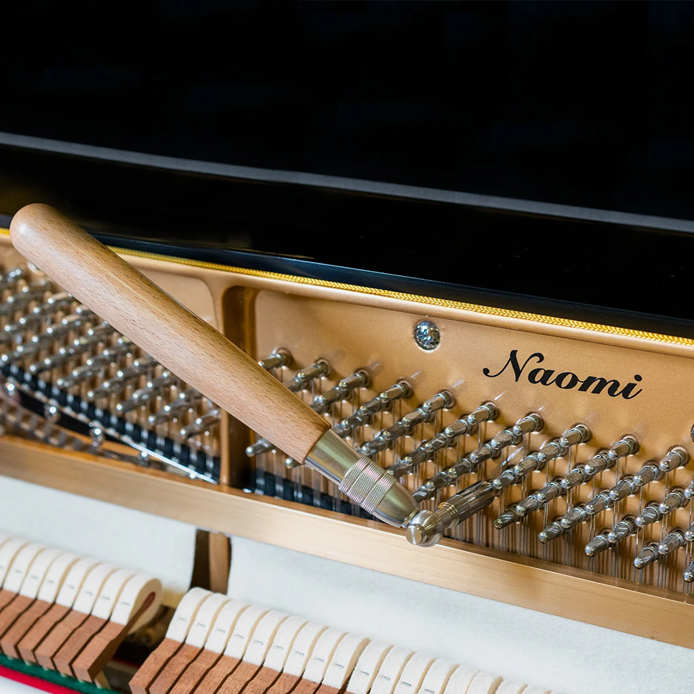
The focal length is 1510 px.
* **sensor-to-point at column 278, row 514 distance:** 91.0 cm.
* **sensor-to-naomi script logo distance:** 81.2 cm.
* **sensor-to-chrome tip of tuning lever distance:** 78.5 cm.
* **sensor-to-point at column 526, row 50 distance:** 88.8 cm.
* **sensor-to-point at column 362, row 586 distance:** 92.7 cm.
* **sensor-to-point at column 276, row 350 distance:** 90.5 cm.
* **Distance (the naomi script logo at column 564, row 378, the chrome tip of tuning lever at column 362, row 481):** 12.4 cm.
